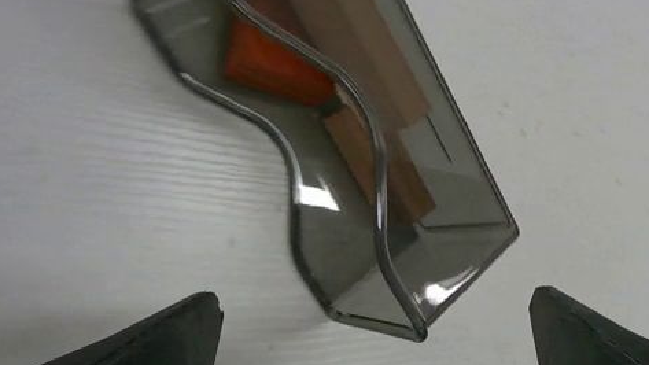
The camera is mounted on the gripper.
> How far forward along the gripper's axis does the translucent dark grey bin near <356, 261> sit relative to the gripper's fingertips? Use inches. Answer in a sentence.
Along the tool axis, the translucent dark grey bin near <356, 261> sits beyond the tool tip by 3.0in.
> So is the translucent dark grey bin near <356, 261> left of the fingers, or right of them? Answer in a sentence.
From the hand's current position, the translucent dark grey bin near <356, 261> is to the left.
